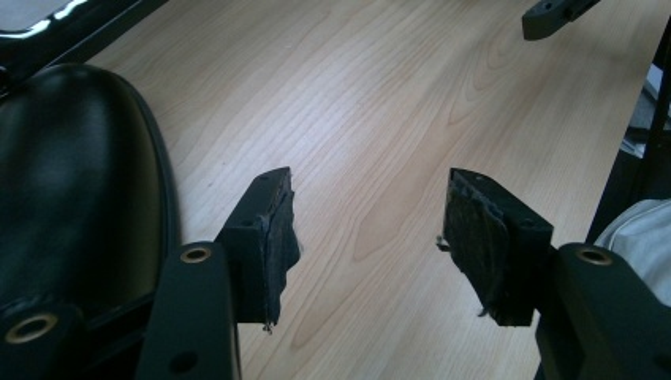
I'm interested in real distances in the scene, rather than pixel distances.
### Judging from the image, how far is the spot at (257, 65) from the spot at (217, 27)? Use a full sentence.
Taking depth into account, the spot at (257, 65) and the spot at (217, 27) are 4.1 cm apart.

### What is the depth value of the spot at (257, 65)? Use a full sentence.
Measured from the camera, the spot at (257, 65) is 23.8 cm away.

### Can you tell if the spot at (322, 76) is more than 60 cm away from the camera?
no

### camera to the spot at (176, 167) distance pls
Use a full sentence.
The z-distance from the camera to the spot at (176, 167) is 20.2 cm.

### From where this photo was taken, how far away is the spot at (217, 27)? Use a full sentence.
The depth of the spot at (217, 27) is 24.3 cm.

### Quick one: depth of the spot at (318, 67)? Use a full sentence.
From where the picture was taken, the spot at (318, 67) is about 24.9 cm away.

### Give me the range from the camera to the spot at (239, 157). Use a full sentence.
By my estimate, the spot at (239, 157) is 21.2 cm from the camera.

